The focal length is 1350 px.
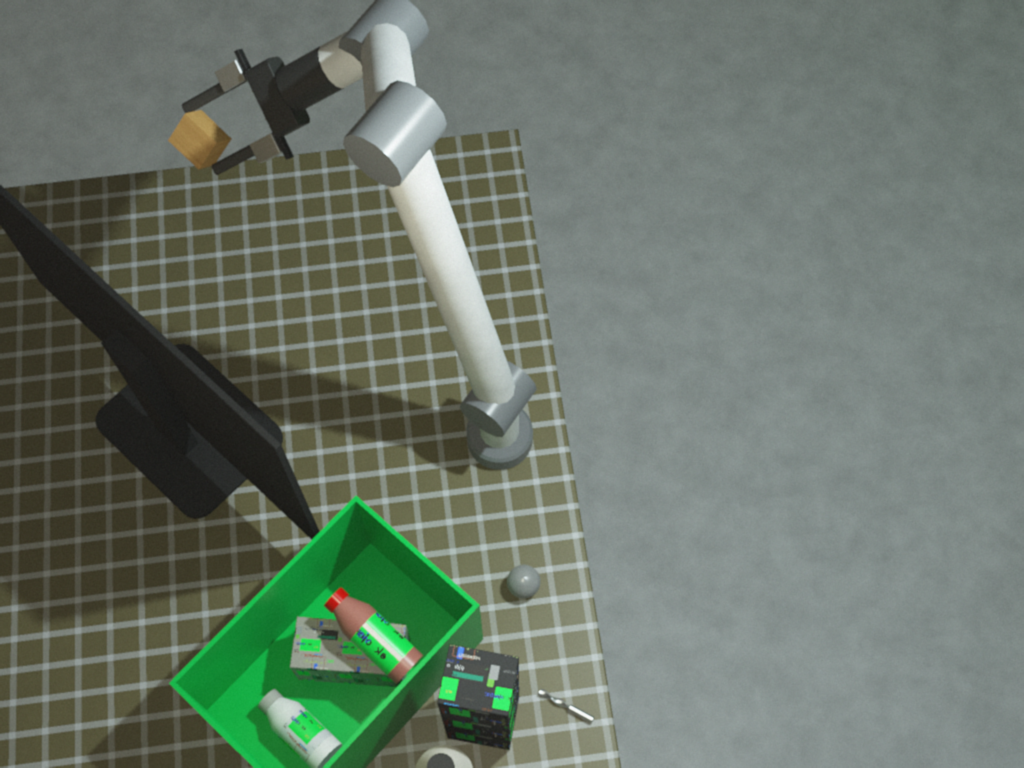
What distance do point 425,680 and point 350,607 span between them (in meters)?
0.123

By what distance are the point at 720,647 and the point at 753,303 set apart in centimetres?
76.7

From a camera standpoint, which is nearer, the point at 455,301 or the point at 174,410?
the point at 455,301

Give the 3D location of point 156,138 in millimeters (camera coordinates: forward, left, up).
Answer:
(3134, 826, 570)

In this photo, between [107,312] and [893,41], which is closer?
[107,312]

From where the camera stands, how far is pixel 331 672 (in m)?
1.628

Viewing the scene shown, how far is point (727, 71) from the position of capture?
3.201 meters

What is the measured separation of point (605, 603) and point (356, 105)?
1316mm

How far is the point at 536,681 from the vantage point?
168.7cm

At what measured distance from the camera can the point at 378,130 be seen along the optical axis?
1.232m

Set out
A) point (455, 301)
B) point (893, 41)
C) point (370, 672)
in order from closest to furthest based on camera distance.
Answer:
point (455, 301), point (370, 672), point (893, 41)

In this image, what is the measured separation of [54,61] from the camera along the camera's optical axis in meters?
3.225

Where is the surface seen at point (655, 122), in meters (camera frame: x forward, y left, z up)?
(3.143, -0.334, 0.609)

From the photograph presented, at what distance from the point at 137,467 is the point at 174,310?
0.789 feet

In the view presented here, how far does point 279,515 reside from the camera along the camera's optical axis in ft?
5.833

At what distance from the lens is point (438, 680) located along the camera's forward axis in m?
1.651

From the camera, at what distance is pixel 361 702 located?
1.675 metres
